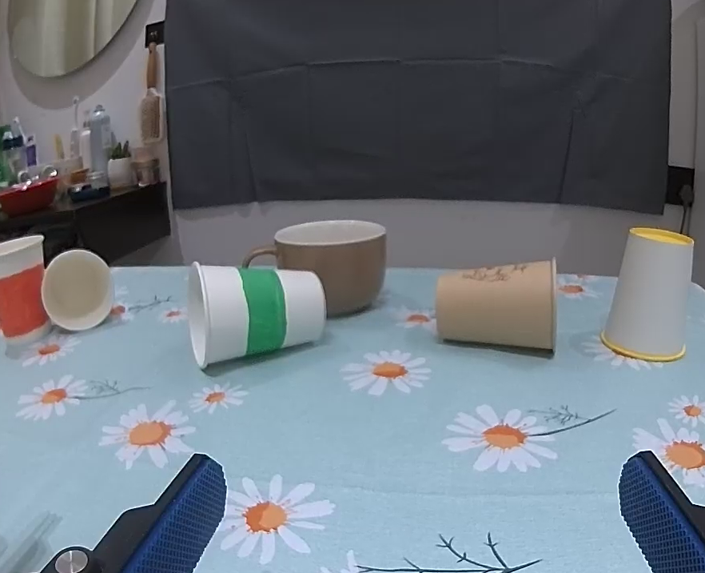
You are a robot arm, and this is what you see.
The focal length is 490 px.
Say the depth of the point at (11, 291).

373 mm

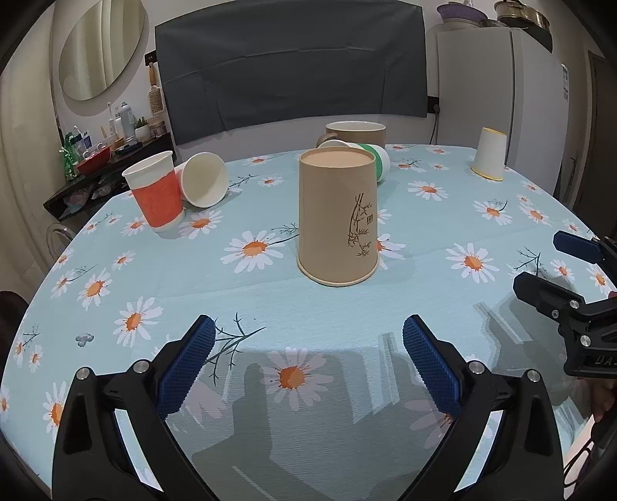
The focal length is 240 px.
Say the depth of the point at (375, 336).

140 mm

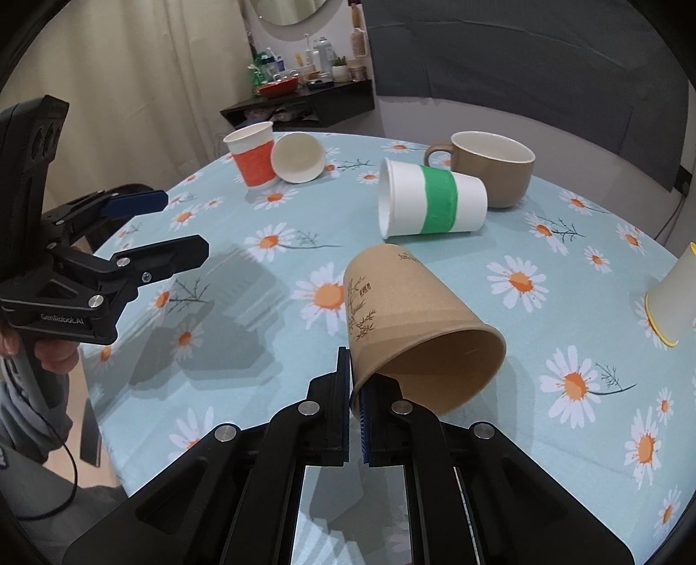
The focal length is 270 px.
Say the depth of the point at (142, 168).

854 mm

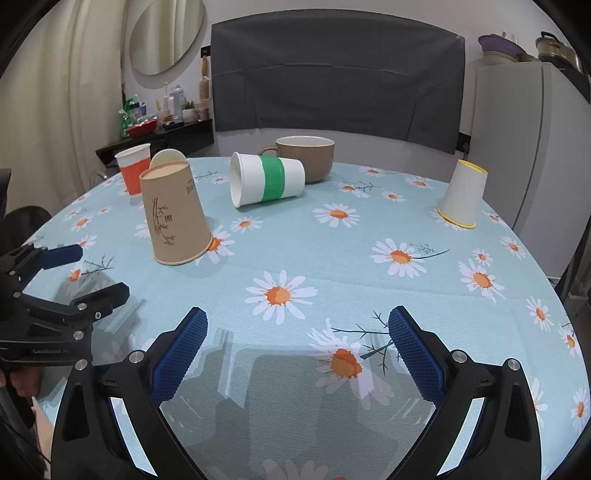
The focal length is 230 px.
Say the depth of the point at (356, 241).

240 mm

